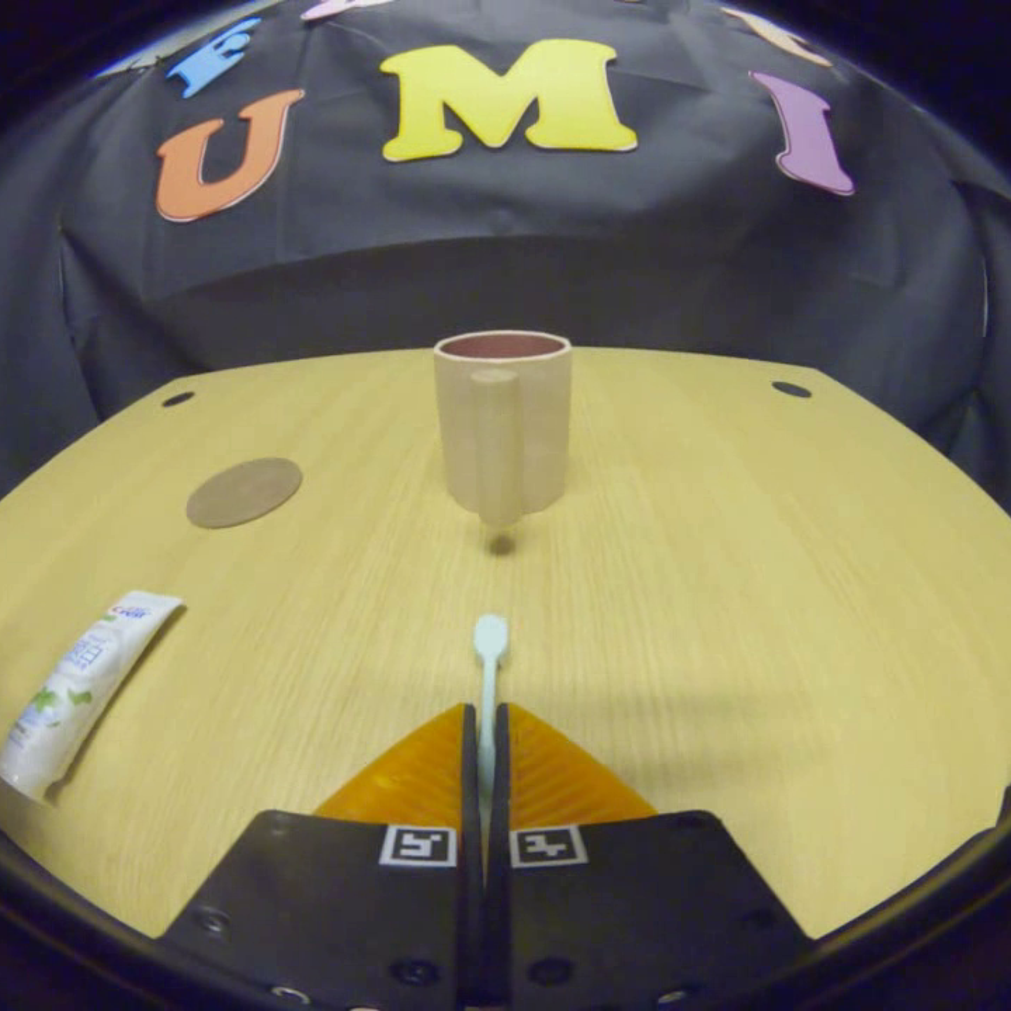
What is the distance between the brown coaster at (245, 492) and the tan cup at (503, 421), measured point to point?
Answer:
About 20.2 cm.
what is distance of the brown coaster to the camera
Answer:
It's about 28.4 cm away.
How far does the wooden table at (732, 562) lie from the point of view of this shot?
Answer:
Looks like 21.0 cm.
Jaw opening for the tan cup?
Answer:
I'd say 6.9 cm.
hey which is further back, the pale green toothbrush or the tan cup
Answer:
The tan cup, I'd say.
